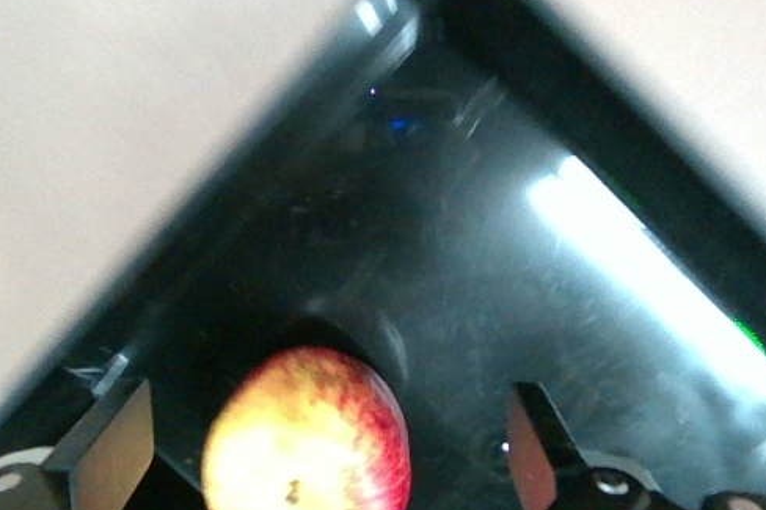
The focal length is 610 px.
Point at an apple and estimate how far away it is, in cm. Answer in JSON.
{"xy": [308, 451], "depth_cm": 19.7}
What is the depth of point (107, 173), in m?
0.256
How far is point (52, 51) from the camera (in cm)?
25.1
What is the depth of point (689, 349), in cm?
25.0
